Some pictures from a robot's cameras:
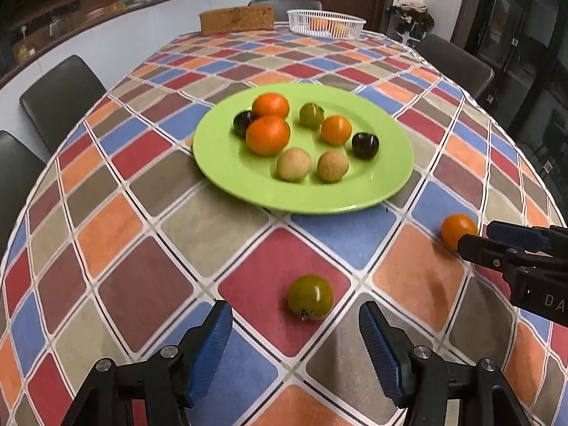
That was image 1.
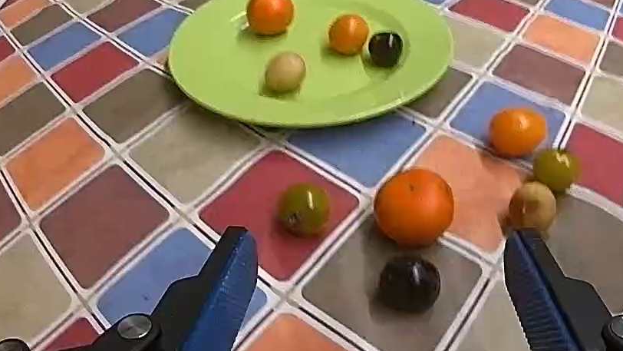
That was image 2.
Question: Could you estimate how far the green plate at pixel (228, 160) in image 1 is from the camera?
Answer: 198 mm.

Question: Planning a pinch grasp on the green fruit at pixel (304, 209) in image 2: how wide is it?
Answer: Maybe 27 mm.

